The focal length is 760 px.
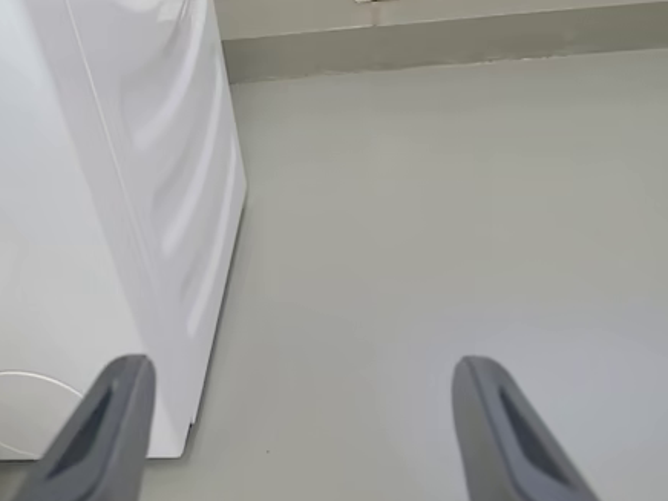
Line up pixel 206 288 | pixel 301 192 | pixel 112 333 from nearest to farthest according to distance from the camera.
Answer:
pixel 112 333, pixel 206 288, pixel 301 192

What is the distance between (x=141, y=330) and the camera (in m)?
0.514

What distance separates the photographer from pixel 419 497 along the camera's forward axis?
580 millimetres

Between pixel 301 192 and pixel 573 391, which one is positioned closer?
pixel 573 391

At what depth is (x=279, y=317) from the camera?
2.487ft

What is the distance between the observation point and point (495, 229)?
846 mm

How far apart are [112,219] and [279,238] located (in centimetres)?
40.4

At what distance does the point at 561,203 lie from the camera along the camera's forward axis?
872mm

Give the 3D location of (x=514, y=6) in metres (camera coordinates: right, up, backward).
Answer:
(0.265, 0.361, -1.143)

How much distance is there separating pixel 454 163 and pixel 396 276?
236mm

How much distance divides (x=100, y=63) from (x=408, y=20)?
0.770 m

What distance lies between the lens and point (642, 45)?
1.145m

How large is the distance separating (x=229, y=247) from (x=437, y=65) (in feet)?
1.808

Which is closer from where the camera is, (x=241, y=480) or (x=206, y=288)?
(x=241, y=480)

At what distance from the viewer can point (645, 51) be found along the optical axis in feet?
3.768

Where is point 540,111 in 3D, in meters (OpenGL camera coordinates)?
(0.278, 0.189, -1.049)

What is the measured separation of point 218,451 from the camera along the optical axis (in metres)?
0.631

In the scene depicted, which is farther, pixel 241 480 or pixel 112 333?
pixel 241 480

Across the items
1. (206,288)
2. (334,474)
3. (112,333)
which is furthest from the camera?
(206,288)

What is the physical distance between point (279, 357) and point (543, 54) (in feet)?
2.297

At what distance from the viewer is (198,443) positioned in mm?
638

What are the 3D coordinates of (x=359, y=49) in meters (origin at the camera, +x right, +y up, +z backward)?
(0.037, 0.306, -1.163)

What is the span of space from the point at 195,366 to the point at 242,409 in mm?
60
